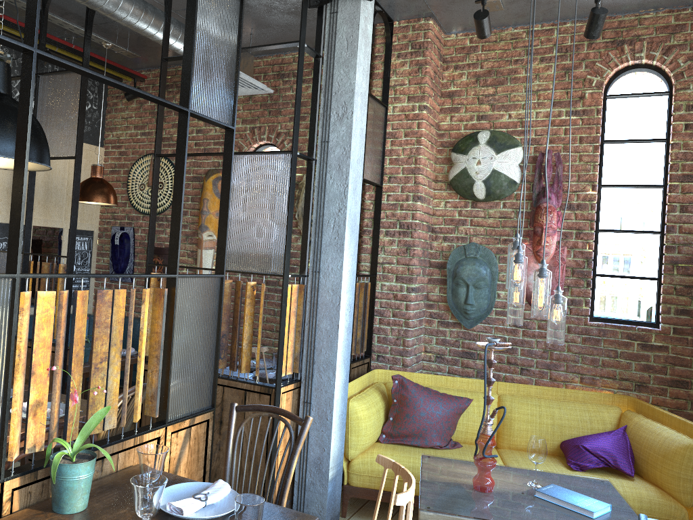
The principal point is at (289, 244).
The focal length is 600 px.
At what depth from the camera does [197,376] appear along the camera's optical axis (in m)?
2.56

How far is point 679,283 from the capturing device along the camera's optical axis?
12.5ft

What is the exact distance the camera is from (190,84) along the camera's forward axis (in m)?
2.39

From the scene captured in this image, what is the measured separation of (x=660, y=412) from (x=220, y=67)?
3.24 metres

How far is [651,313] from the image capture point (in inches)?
157

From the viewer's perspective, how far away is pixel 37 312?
6.03ft

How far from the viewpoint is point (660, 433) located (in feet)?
11.1

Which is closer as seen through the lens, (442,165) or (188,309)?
(188,309)

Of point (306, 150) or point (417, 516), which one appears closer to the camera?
point (417, 516)

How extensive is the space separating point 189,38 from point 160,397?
144cm

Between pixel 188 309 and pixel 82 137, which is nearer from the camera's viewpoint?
pixel 188 309

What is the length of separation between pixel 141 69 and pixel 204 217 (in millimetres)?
1800

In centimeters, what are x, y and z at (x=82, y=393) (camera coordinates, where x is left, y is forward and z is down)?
(158, 455, 114)

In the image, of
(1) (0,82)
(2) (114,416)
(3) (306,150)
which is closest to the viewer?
(2) (114,416)

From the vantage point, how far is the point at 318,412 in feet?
10.9

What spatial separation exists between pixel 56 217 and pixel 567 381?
467cm

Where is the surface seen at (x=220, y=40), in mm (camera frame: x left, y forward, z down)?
(300, 2581, -881)

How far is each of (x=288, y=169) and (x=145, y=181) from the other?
309cm

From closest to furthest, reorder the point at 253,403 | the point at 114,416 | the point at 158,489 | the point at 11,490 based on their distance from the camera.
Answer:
the point at 158,489 < the point at 11,490 < the point at 114,416 < the point at 253,403

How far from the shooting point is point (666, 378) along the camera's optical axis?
12.6 feet

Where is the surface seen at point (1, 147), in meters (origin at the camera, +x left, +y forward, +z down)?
(1.20, 2.48, -0.40)

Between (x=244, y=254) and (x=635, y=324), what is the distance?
270 cm

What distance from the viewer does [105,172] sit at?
20.5 ft
